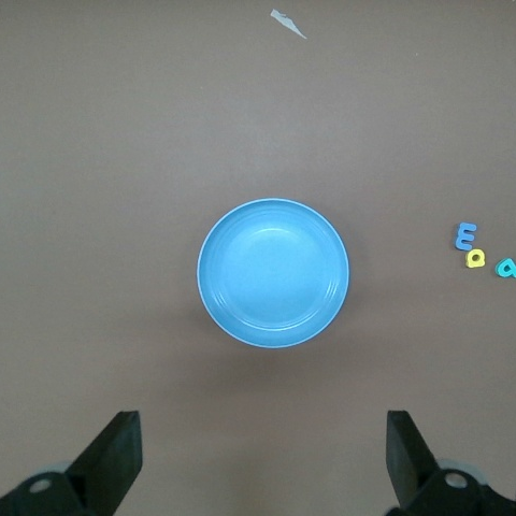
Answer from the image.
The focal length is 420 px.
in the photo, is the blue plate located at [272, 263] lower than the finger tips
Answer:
no
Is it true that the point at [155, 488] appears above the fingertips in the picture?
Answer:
no
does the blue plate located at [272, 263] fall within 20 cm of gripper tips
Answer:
no
